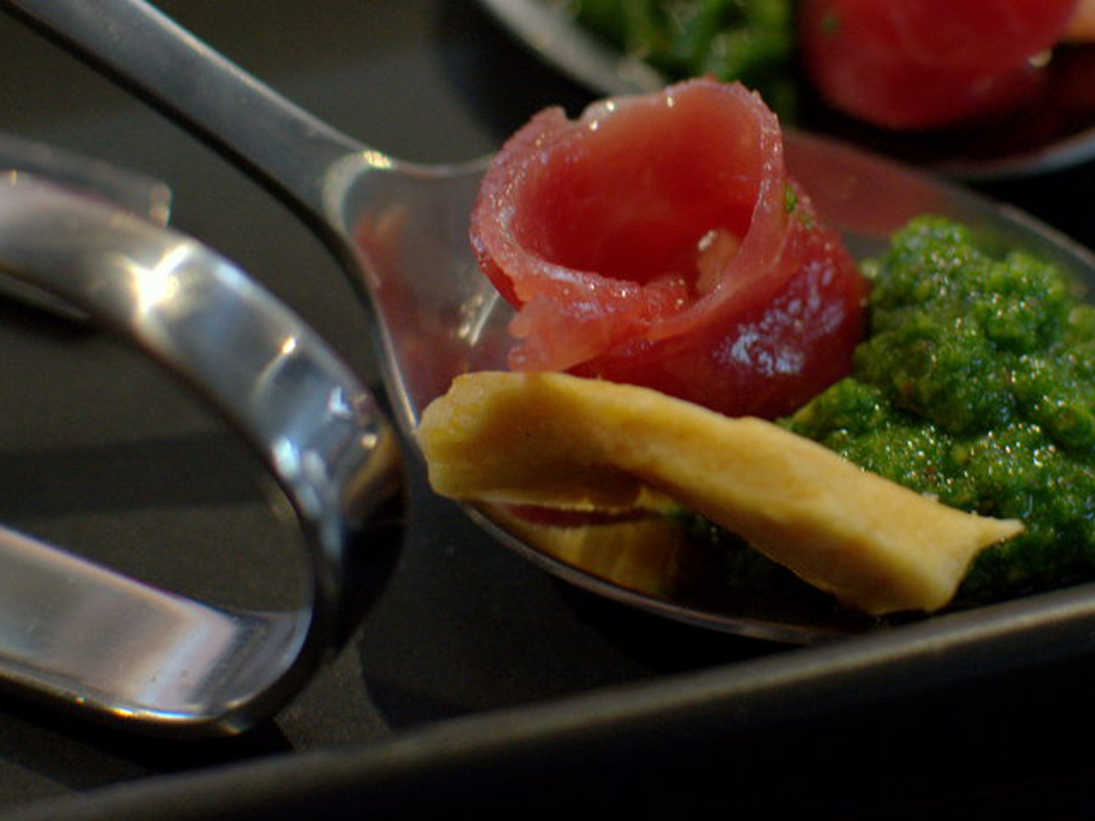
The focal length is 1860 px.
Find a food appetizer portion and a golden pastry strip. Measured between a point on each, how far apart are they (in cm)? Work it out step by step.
Food appetizer portion: pixel (801, 375), depth ≈ 12.6 cm
Golden pastry strip: pixel (700, 478), depth ≈ 11.1 cm
Offset across the image ≈ 0.8 cm
Depth offset = 12.6 − 11.1 = 1.5 cm
Distance = √(offset across the image² + depth offset²) = √(0.8² + 1.5²) = 1.7 cm
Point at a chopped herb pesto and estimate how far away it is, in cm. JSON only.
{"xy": [1008, 419], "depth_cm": 12.0}
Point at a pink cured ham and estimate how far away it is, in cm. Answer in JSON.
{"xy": [669, 252], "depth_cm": 13.1}
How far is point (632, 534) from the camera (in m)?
0.123
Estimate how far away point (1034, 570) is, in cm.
11.6
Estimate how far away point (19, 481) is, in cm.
13.5
